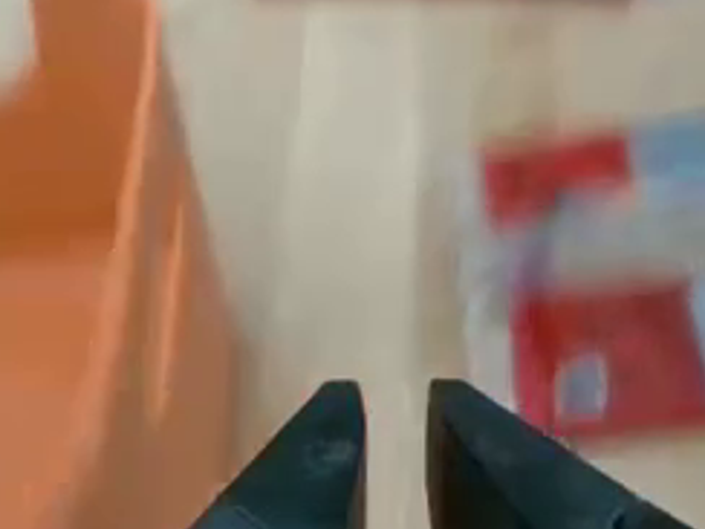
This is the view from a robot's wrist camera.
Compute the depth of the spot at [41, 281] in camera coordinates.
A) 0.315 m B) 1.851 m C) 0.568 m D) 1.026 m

A)

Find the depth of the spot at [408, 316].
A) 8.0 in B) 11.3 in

B)

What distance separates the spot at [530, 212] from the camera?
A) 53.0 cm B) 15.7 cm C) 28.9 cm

C)

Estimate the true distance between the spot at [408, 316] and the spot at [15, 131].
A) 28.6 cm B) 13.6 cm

B)

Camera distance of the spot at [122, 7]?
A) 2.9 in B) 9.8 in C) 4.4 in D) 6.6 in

B)

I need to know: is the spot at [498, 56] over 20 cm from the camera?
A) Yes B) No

A)

